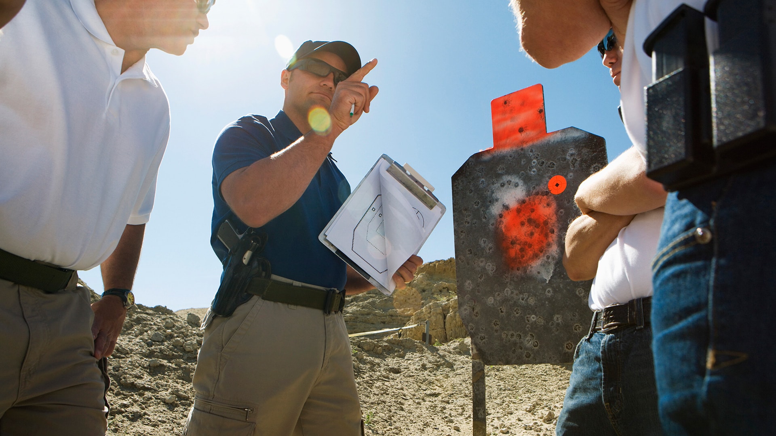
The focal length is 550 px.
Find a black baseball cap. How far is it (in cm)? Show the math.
Position in the image: (330, 48)
Edges: (296, 50), (360, 57)
Apparent size = sqrt((360 - 296)^2 + (57 - 50)^2) = 64 px
True size ≈ 18.1 cm
Distance from the camera = focal length * true size / apparent size = 550 * 18.1 / 64 = 155.5 cm
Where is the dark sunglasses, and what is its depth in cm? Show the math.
Position in the image: (320, 69)
Edges: (296, 62), (348, 76)
Apparent size = sqrt((348 - 296)^2 + (76 - 62)^2) = 54 px
True size ≈ 14.6 cm
Distance from the camera = focal length * true size / apparent size = 550 * 14.6 / 54 = 148.7 cm
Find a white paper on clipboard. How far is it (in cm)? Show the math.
Position in the image: (383, 223)
Edges: (355, 269), (413, 171)
Apparent size = sqrt((413 - 355)^2 + (269 - 171)^2) = 114 px
True size ≈ 28.1 cm
Distance from the camera = focal length * true size / apparent size = 550 * 28.1 / 114 = 135.6 cm
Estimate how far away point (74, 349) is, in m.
1.084
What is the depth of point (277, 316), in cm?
122.5
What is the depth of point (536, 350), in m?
1.839
